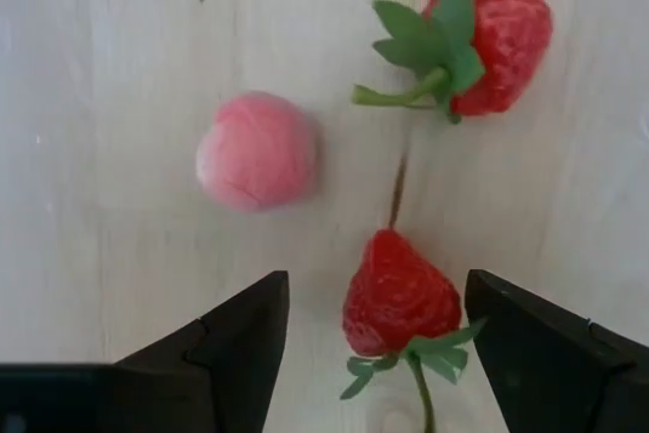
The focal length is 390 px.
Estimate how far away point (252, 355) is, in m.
0.075
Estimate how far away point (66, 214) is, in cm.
12.1
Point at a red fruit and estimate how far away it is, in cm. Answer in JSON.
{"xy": [402, 306], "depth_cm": 8.7}
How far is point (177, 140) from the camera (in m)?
0.114
